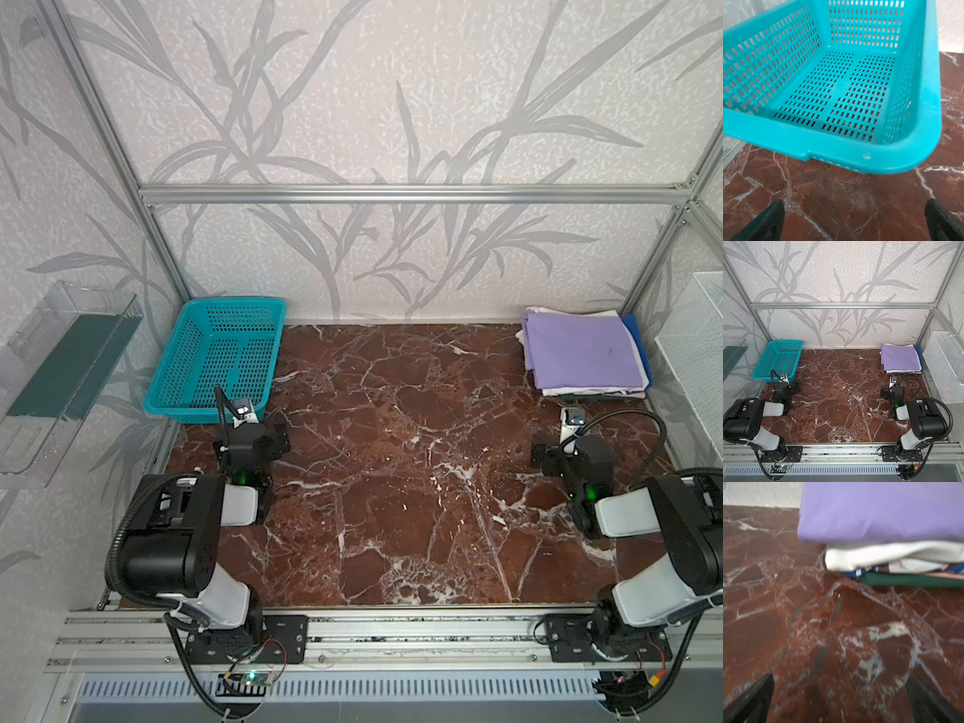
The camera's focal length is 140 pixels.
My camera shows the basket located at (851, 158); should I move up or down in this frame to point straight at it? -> Up.
